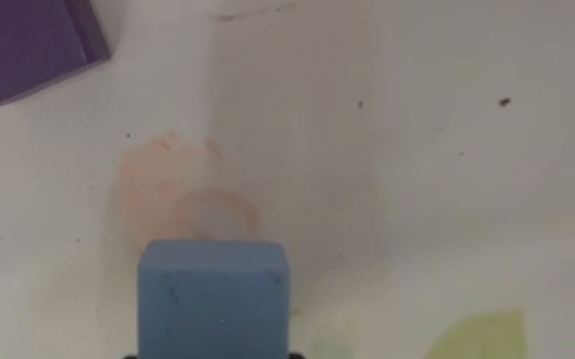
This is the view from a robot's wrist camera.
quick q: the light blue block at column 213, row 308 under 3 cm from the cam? No.
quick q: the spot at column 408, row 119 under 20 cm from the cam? Yes.
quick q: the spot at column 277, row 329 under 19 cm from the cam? Yes.
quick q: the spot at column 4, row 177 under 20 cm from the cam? Yes.
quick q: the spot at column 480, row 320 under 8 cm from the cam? No.
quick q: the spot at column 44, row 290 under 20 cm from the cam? Yes.
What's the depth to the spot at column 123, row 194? 11.1 cm.
